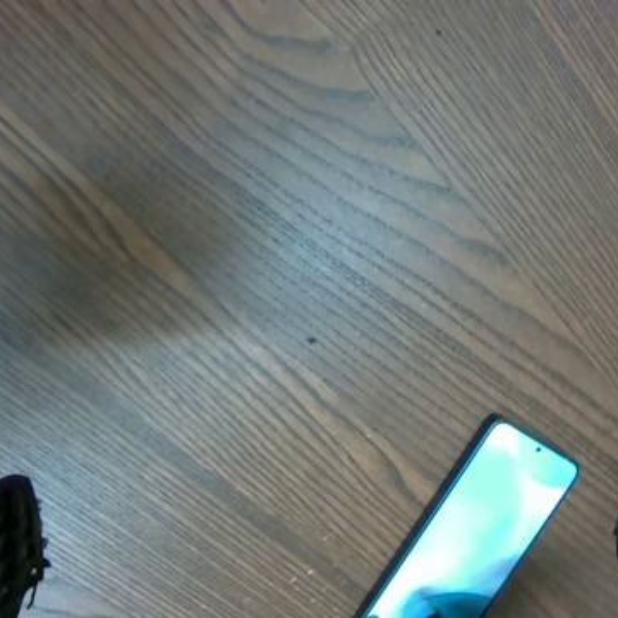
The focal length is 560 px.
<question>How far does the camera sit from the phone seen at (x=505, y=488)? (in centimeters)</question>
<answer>33.4</answer>
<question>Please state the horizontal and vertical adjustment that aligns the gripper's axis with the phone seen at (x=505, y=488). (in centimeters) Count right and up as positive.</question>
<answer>[11.6, -17.1]</answer>
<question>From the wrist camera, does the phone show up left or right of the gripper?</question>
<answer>right</answer>
